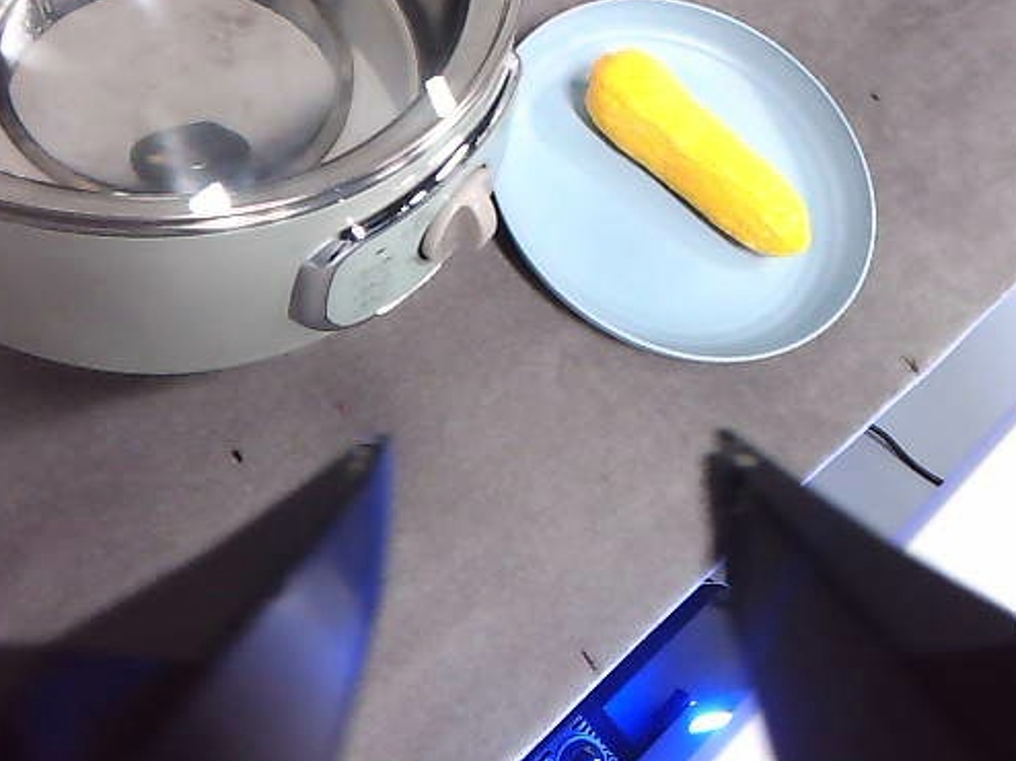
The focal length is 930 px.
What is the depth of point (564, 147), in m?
0.45
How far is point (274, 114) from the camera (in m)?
0.39
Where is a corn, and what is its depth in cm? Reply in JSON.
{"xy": [642, 107], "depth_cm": 44.5}
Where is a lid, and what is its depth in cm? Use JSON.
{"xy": [171, 15], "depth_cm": 39.0}
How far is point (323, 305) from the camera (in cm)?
31.5
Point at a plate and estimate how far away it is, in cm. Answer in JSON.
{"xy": [613, 243], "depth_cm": 44.0}
